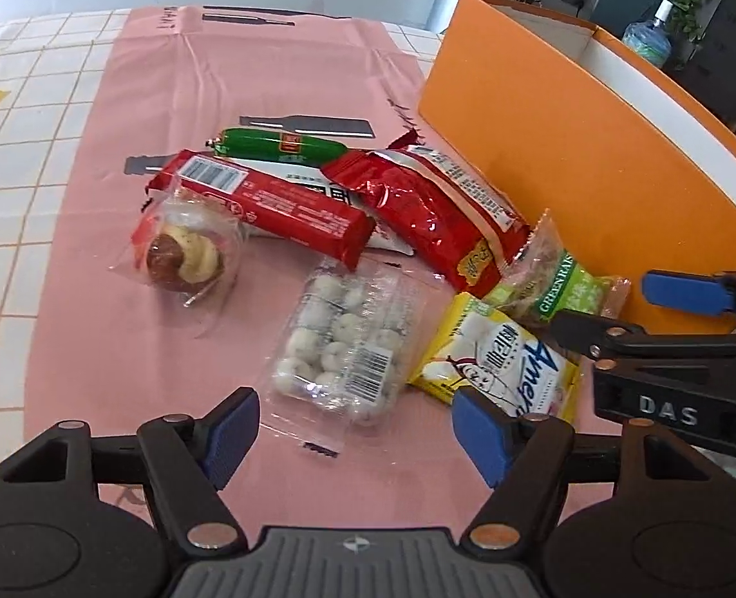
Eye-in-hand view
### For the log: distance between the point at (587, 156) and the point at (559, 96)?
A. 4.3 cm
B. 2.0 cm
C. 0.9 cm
A.

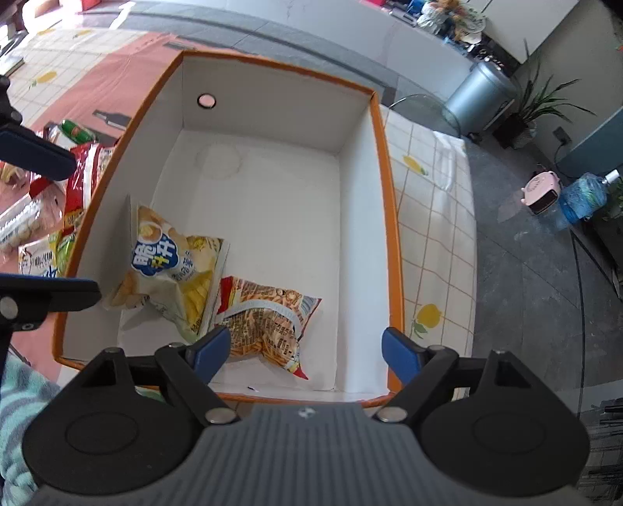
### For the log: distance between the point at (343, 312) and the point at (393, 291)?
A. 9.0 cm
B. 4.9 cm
A.

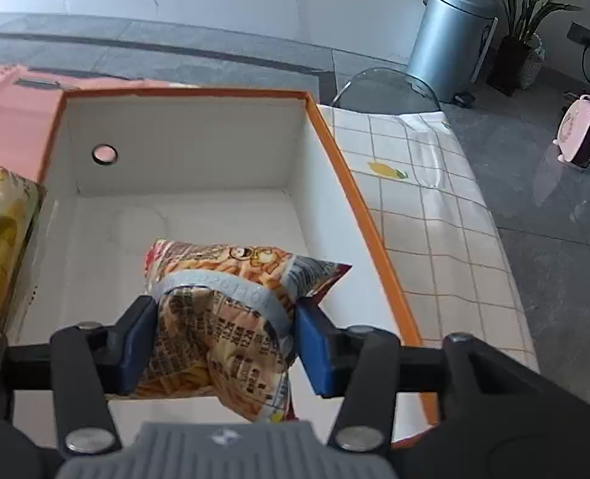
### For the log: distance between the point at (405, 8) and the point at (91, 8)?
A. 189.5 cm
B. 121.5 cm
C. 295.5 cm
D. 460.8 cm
B.

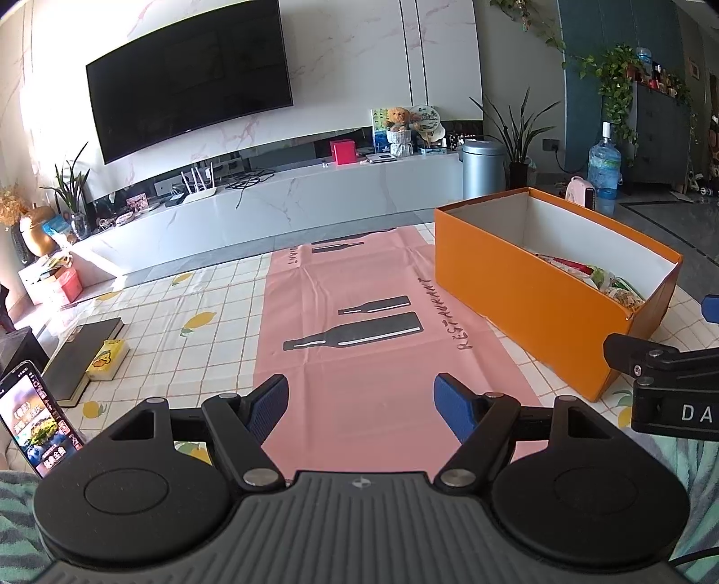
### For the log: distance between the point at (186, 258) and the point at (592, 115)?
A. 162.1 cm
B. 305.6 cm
B.

